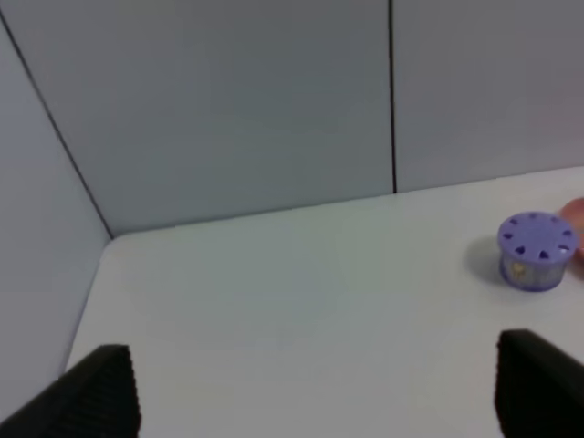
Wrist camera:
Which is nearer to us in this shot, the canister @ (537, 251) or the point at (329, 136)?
The canister @ (537, 251)
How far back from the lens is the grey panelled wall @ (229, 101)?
23 inches
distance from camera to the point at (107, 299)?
24 inches
